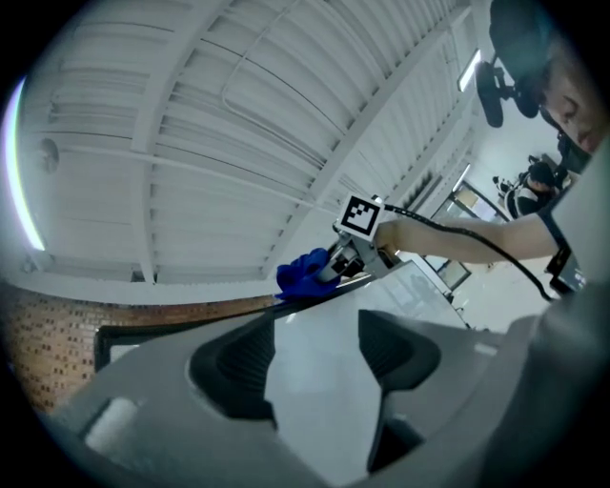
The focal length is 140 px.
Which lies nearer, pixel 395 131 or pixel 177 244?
pixel 177 244

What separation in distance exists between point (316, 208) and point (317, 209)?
2.3 cm

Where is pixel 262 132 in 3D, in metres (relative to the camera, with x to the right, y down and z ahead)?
(-0.352, -0.806, 0.857)

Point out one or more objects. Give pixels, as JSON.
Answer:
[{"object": "cloth", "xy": [303, 275]}]

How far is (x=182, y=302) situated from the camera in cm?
108.5

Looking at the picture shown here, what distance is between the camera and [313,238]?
2121 mm

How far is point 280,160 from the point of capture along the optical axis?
1087 mm

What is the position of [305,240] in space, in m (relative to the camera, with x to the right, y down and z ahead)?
(-0.088, -0.047, 2.054)

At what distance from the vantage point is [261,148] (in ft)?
3.082

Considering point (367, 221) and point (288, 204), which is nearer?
point (367, 221)

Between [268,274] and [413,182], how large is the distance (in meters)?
2.733

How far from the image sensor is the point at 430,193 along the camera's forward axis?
8.324 ft

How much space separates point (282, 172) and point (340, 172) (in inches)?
20.50

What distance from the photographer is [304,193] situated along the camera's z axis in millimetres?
1444

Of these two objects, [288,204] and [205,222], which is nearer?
[205,222]

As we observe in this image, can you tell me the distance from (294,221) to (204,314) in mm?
1330

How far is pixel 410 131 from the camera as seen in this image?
1.439 meters

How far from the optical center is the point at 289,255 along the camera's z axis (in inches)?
83.92
